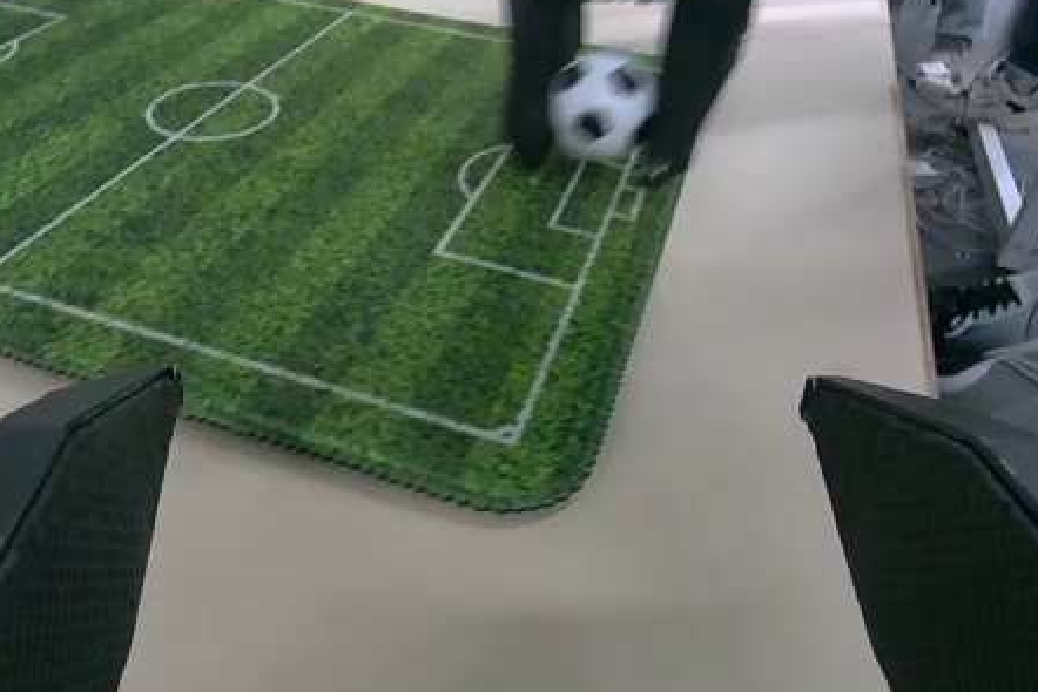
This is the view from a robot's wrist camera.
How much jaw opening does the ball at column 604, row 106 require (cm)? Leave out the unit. 2.4
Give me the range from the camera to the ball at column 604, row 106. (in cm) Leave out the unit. 21.0
